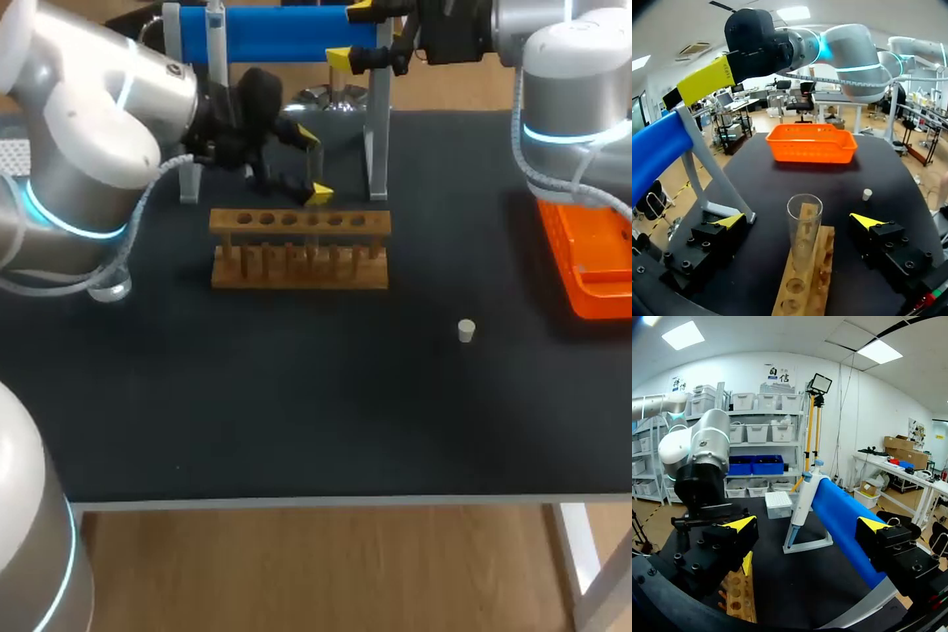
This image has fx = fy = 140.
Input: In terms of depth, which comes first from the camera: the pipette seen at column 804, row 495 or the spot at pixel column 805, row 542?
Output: The pipette seen at column 804, row 495
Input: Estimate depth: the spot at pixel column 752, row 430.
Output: ~1599mm
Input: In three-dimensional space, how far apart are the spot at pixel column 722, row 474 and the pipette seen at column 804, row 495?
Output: ~166mm
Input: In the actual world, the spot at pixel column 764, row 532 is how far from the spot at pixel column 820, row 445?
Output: ~2175mm
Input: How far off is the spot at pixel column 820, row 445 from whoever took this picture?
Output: ~2427mm
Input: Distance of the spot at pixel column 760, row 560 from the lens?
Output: ~354mm
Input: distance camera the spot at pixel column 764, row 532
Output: ~485mm
